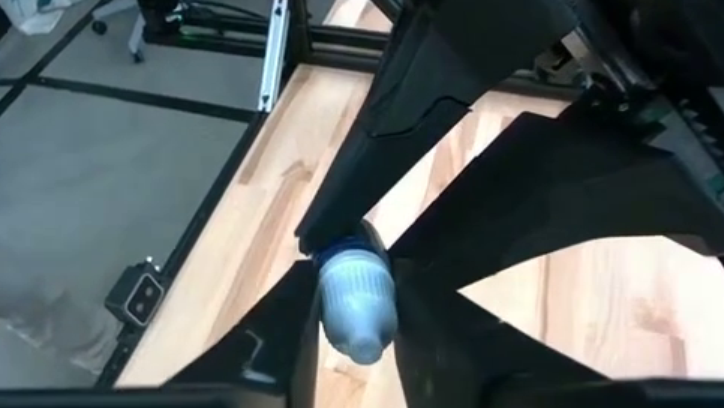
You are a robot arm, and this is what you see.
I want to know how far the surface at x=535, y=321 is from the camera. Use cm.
Estimated at 48.2 centimeters.
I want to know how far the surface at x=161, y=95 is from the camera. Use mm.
That's 2012 millimeters.
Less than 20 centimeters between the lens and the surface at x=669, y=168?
yes
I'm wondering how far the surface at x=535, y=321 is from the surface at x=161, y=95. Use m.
About 1.930 meters apart.
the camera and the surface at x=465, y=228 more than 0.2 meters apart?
no
